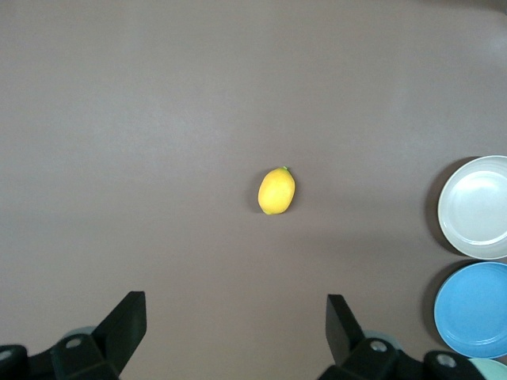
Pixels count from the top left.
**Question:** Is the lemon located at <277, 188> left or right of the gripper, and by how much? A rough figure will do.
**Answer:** The off-center distance of the lemon located at <277, 188> from the gripper centerline is 5 cm to the right.

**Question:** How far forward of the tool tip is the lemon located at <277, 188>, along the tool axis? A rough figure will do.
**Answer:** Ignoring sideways offset, the lemon located at <277, 188> is ahead of the fingertips along the gripper's pointing direction by 38 cm.

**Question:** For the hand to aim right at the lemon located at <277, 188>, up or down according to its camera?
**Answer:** As shown by the wrist cam, the gripper reaches the lemon located at <277, 188> in aim by moving up.

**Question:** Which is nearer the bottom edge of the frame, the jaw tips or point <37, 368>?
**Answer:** Point <37, 368> is nearer the bottom of the frame than the jaw tips.

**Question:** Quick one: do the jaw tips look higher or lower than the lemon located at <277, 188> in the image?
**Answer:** The jaw tips are lower in the image.

